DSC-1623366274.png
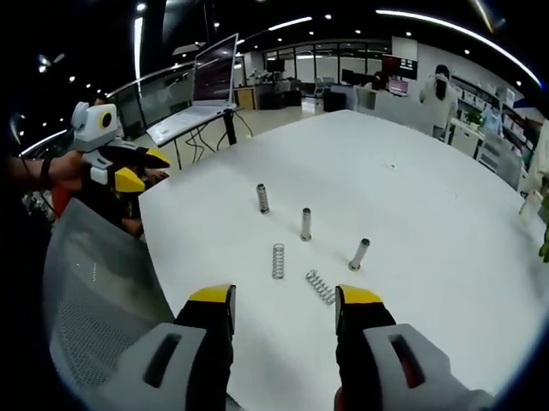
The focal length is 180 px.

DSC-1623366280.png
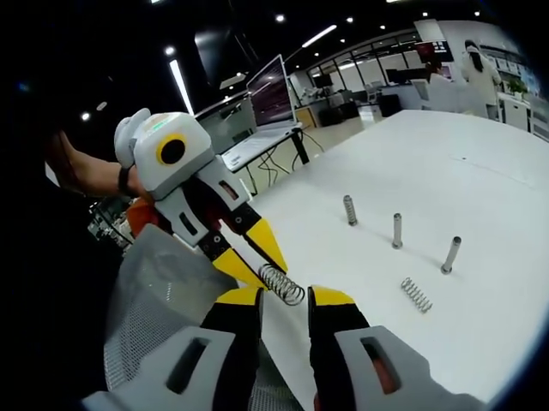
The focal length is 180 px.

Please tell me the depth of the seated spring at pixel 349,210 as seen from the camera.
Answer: 28.6 centimeters.
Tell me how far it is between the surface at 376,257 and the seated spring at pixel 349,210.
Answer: 9.2 centimeters.
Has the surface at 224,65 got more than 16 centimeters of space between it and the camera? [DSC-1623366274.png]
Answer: Yes.
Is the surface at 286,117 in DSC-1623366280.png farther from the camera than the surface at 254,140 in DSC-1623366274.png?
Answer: No.
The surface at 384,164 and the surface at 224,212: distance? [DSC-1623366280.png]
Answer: 43.2 centimeters.
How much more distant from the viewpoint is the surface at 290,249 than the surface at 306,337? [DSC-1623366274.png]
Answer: 9.8 centimeters.
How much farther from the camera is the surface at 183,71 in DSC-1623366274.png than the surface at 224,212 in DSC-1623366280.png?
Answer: 365.0 centimeters.
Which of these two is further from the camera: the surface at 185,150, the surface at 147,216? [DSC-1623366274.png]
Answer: The surface at 185,150.
